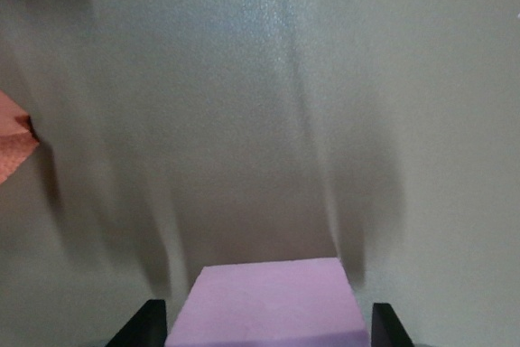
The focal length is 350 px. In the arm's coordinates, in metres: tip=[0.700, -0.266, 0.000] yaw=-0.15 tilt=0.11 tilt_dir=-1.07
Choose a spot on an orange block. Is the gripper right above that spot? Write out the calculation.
Orange block: pixel (13, 144)
Where the gripper would land: (269, 314)
Offset right in the picture ≈ -0.096 m
Offset up in the picture ≈ 0.085 m
Picture right, in the arm's axes = (cos(yaw), sin(yaw)) = (cos(-0.15), sin(-0.15)) = (0.989, -0.149)
Picture up, in the arm's axes = (-sin(yaw), cos(yaw)) = (0.149, 0.989)
Move = offset right · picture right + offset up · picture up = -0.096 · (0.989, -0.149) + 0.085 · (0.149, 0.989) = (-0.082, 0.098) m
Goal = tip + move = (0.700, -0.266) + (-0.082, 0.098) = (0.618, -0.168) m
Length of the move = √((-0.082)² + 0.098²) = 0.128 m
Lined up (within 0.02 m)? 0.128 ≥ 0.02, so no
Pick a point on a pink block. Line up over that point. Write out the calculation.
Pink block: pixel (268, 324)
Where the gripper would land: (269, 314)
Offset right in the picture ≈ 0.000 m
Offset up in the picture ≈ 0.026 m (as if seen from straight overhead; perspective puts the point's pixel below the landing spot)
Picture right, in the arm's axes = (cos(yaw), sin(yaw)) = (cos(-0.15), sin(-0.15)) = (0.989, -0.149)
Picture up, in the arm's axes = (-sin(yaw), cos(yaw)) = (0.149, 0.989)
Move = offset right · picture right + offset up · picture up = 0.000 · (0.989, -0.149) + 0.026 · (0.149, 0.989) = (0.004, 0.026) m
Goal = tip + move = (0.700, -0.266) + (0.004, 0.026) = (0.704, -0.240) m
Length of the move = √(0.004² + 0.026²) = 0.026 m
Lined up already (within 0.02 m)? 0.026 ≥ 0.02, so no
